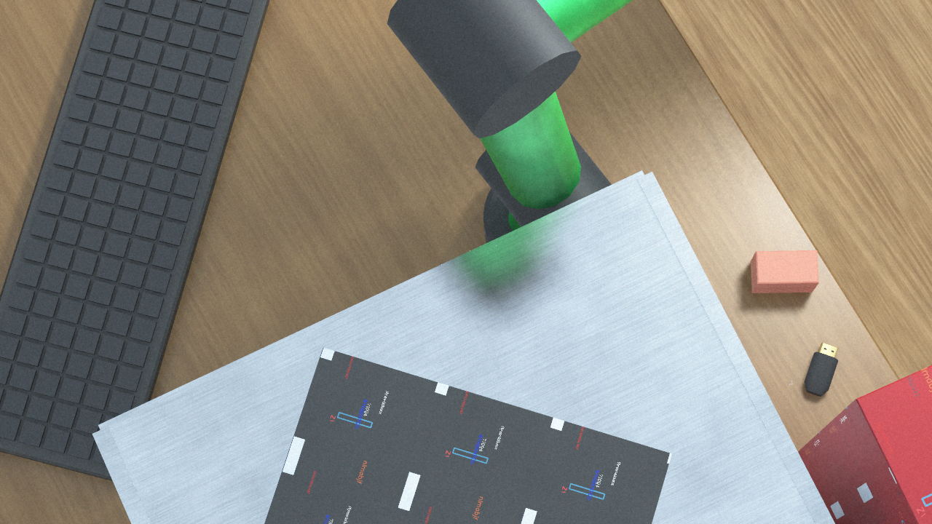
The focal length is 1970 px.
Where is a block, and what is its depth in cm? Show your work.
Location: (784, 271)
Endpoints: (751, 272), (818, 271)
Span in the image = √((818 - 751)² + (272 - 271)²) = 67 px
Real span ≈ 4.9 cm
Distance = focal length · real span / span in the image = 1970 · 4.9 / 67 = 144.1 cm
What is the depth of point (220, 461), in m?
1.18
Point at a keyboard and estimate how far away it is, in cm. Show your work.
Location: (117, 219)
Endpoints: (32, 195), (197, 244)
Span in the image = √((197 - 32)² + (244 - 195)²) = 172 px
Real span ≈ 13.2 cm
Distance = focal length · real span / span in the image = 1970 · 13.2 / 172 = 151.2 cm
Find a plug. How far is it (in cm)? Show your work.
Location: (821, 370)
Endpoints: (813, 393), (829, 345)
Span in the image = √((829 - 813)² + (393 - 345)²) = 51 px
Real span ≈ 3.8 cm
Distance = focal length · real span / span in the image = 1970 · 3.8 / 51 = 146.8 cm
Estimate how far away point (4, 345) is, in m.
1.46
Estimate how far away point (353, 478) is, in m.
1.17
